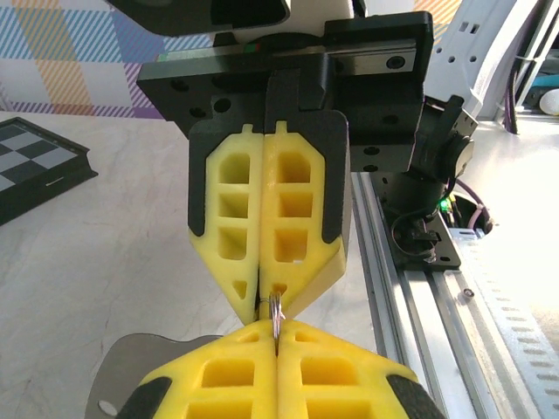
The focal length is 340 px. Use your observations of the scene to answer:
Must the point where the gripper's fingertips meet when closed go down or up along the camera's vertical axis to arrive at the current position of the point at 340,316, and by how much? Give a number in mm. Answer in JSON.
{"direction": "down", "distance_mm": 64}

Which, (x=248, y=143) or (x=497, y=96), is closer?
(x=248, y=143)

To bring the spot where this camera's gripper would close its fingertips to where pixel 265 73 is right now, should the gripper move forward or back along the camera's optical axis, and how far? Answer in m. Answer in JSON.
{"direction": "forward", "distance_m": 0.020}

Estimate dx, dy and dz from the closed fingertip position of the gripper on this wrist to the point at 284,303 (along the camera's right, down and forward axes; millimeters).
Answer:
(2, -7, 10)

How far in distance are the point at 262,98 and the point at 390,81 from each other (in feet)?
0.159

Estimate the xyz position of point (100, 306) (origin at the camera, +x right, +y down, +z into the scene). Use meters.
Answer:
(-0.164, 0.091, 0.321)

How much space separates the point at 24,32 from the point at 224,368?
2.660 ft

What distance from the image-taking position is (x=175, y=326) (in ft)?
1.012

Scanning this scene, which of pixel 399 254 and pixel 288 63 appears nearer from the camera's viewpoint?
pixel 288 63

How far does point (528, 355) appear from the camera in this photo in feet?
0.964

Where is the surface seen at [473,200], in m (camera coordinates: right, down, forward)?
(0.270, -0.014, 0.461)

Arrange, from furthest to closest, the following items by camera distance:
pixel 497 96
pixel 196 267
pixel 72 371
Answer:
pixel 497 96, pixel 196 267, pixel 72 371

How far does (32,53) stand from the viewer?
657 mm

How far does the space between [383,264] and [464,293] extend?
8.2cm

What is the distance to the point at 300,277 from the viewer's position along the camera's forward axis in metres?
0.102

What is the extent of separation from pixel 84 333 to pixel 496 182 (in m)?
0.558

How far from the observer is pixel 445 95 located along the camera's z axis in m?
0.325

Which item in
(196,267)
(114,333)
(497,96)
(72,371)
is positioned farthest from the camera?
(497,96)

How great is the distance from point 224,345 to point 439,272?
0.344 meters

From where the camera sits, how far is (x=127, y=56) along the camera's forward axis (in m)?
0.650

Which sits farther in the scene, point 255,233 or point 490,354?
point 490,354

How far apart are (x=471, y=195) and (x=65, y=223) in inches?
20.43

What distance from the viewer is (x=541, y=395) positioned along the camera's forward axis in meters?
0.268

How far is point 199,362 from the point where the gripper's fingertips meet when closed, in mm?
29

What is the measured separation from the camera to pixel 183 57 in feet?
0.411

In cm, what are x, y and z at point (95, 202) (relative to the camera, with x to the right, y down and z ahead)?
(-23.2, -1.1, 44.2)

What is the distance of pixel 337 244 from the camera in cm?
10.0
